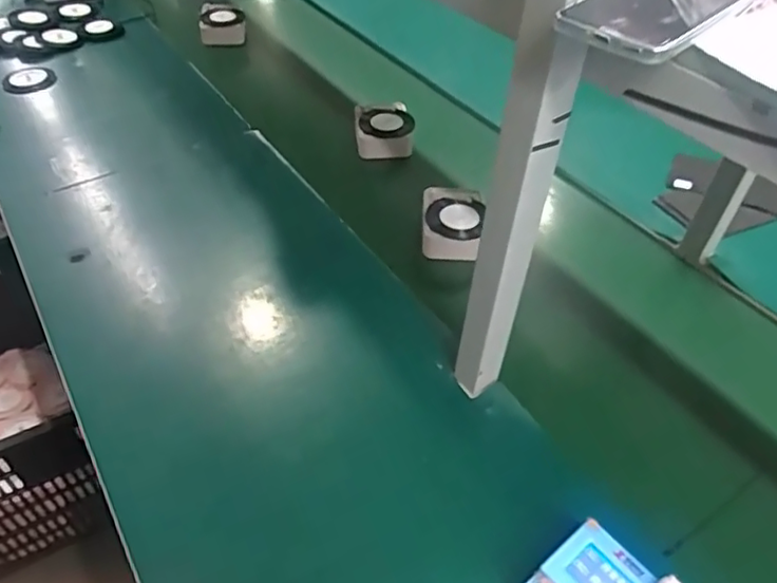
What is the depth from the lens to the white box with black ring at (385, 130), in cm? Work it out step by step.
Edge pixels: (354, 128), (415, 128)
Physical size parallel to the image plane ≈ 11.2 cm
Size in the image = 415 - 354 = 61 px
Focal length ≈ 610 px
Distance from the camera = focal length · physical size / size in the image = 610 · 11.2 / 61 = 112.0 cm
